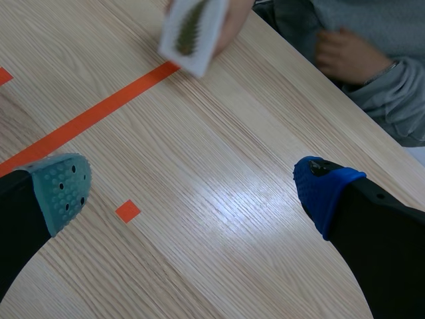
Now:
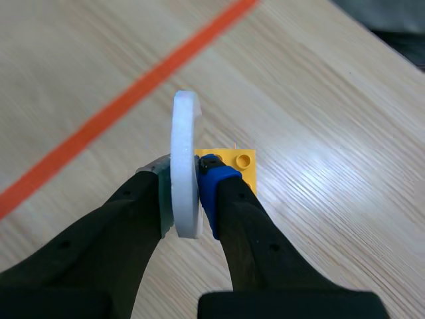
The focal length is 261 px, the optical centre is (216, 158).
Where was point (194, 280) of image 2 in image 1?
[201, 205]
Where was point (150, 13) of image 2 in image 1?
[165, 24]
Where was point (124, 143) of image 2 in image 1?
[148, 108]
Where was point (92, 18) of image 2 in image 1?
[121, 20]
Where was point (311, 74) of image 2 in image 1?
[275, 81]
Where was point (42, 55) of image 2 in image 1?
[82, 39]
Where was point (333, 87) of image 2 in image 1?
[289, 90]
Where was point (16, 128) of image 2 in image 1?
[60, 88]
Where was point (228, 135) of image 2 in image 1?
[222, 111]
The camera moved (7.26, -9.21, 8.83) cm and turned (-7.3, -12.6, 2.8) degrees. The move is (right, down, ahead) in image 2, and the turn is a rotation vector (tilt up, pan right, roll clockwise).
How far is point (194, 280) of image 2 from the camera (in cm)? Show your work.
Same point in image 1: (201, 205)
Lens distortion: small
With the camera's turn undone = (201, 205) rotated by (7.3, 12.6, -2.8) degrees = (260, 171)
Disparity in y = 171 - 280 = -109 px
Pixels from centre = 171 - 158 = 13 px
Depth = (focal length * move down - pixels from centre * move ahead) / disparity = (261 * (-9.21) - 13 * 8.83) / (-109) = (-2403.81 - 114.79) / (-109) = -2518.6 / (-109) = 23.1 cm
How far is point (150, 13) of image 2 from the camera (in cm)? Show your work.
Same point in image 1: (165, 24)
Lens distortion: small
With the camera's turn undone = (165, 24) rotated by (7.3, 12.6, -2.8) degrees = (214, -16)
Disparity in x = 214 - 150 = 64 px
Pixels from centre = 214 - 216 = -2 px
Depth = (focal length * move right - pixels from centre * move ahead) / disparity = (261 * 7.26 - (-2) * 8.83) / 64 = (1894.86 - (-17.66)) / 64 = 1912.52 / 64 = 29.9 cm
